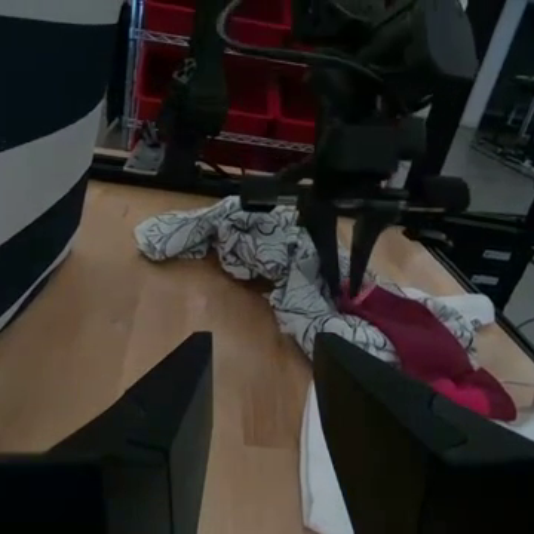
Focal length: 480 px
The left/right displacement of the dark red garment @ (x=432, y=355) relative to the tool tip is 15 centimetres right.
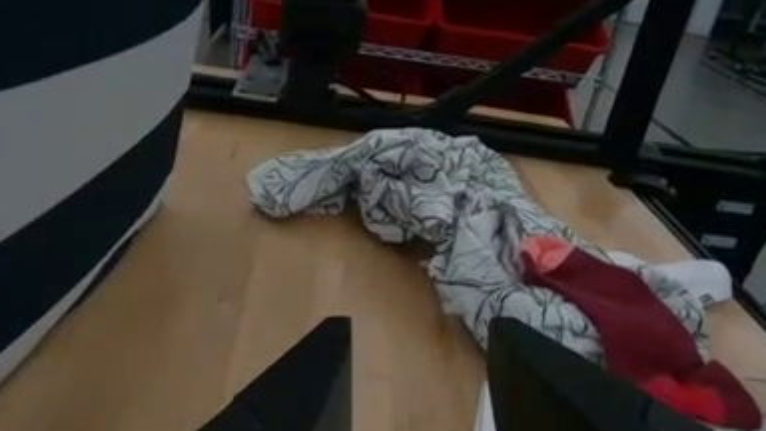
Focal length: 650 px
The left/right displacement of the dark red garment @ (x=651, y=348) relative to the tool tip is 15 centimetres right.
